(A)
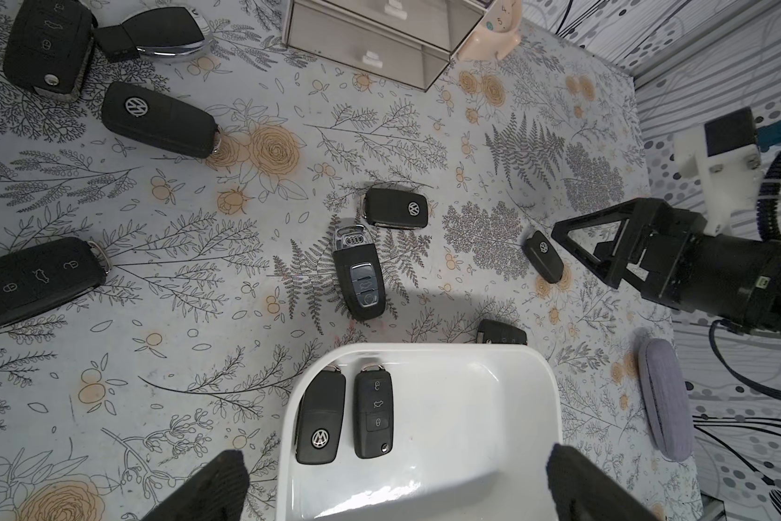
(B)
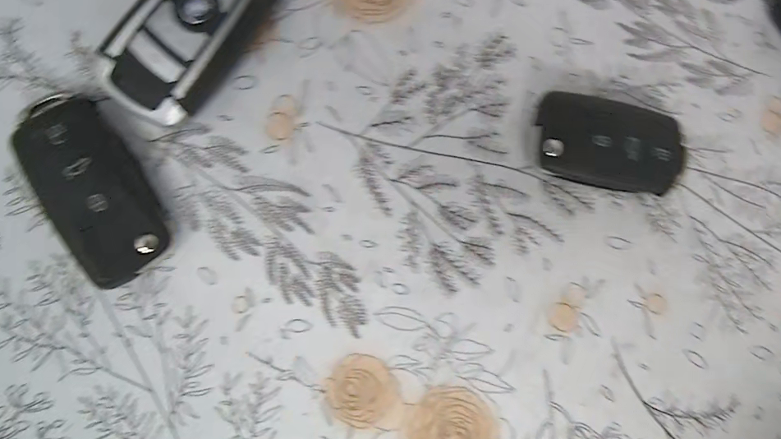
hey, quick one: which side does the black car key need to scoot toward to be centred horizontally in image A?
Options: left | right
right
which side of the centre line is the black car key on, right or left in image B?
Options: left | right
right
